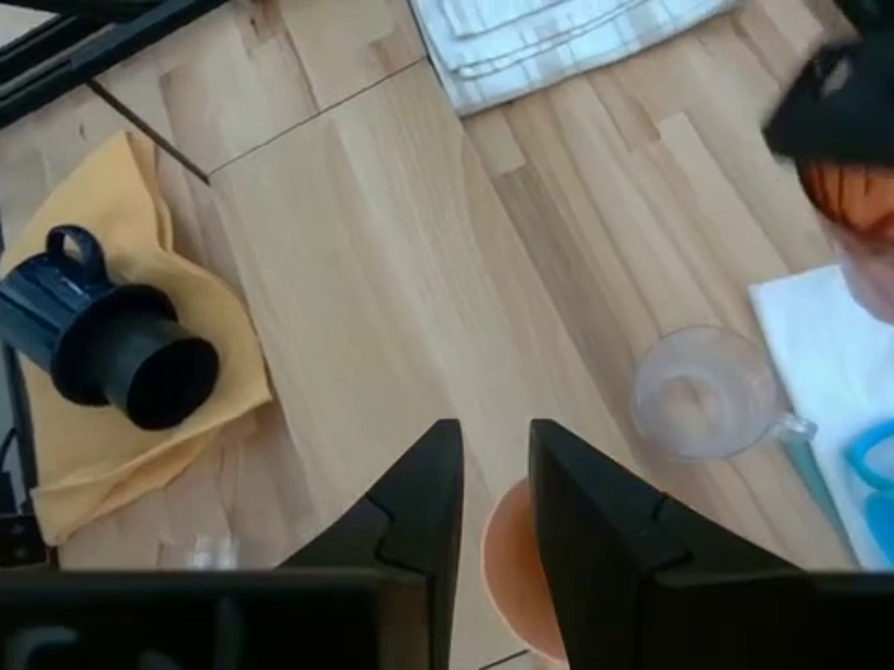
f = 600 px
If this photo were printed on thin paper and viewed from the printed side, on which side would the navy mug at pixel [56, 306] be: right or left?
Left

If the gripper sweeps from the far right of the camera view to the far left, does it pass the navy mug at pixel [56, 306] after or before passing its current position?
After

